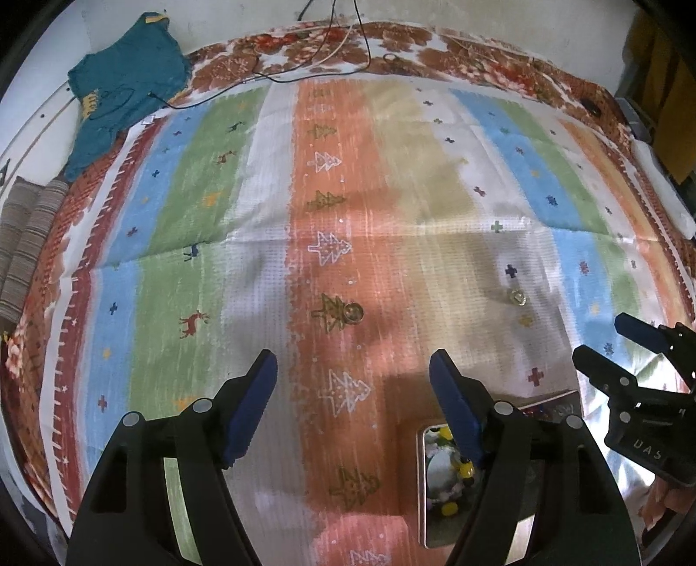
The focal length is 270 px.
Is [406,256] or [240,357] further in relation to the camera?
[406,256]

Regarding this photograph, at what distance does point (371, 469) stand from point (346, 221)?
0.235 meters

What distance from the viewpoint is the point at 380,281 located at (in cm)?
25.0

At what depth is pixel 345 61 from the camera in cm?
46.1

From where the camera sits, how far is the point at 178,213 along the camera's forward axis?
27.6cm

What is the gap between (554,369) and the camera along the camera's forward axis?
211mm

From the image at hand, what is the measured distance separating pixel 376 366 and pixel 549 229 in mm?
278

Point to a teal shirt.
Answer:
(126, 83)

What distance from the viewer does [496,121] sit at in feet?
1.276

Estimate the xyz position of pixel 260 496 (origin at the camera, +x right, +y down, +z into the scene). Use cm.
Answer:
(-7.4, 16.8, 15.6)

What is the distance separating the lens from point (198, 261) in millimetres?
246

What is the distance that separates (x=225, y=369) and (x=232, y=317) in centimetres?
4.8

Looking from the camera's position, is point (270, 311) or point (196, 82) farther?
point (196, 82)

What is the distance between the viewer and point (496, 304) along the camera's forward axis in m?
0.242

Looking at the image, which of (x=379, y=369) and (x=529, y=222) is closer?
(x=379, y=369)

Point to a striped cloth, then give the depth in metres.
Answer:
[392,209], 0.282 metres

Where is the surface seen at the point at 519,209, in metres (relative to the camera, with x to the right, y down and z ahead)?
(0.217, -0.102, 0.290)

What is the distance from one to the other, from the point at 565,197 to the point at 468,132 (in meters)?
0.196

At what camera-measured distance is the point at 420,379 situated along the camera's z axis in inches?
8.42
